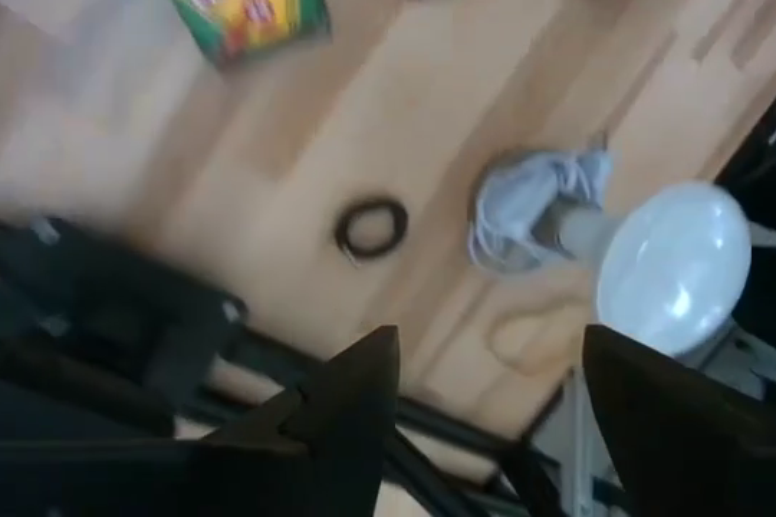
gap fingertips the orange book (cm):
Not in the image.
the white bulb at (x=668, y=266) horizontal side vs hand:
right
